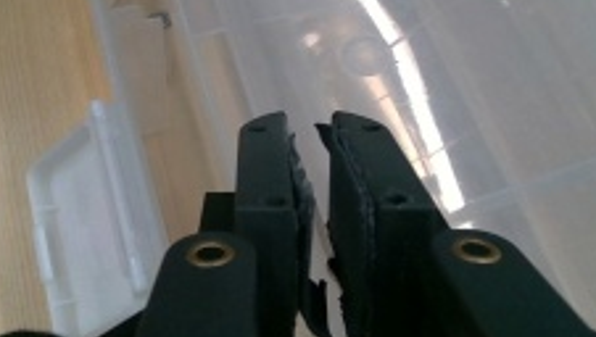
> For the log: distance between point (6, 264) and point (257, 251)? Give it in inches.
8.4 in
> Depth of point (6, 264) from the viewer? Give it in inches.
9.8 in
> Please tell me the depth of point (452, 290) as seen from the camera. Give it in inches.
2.6 in
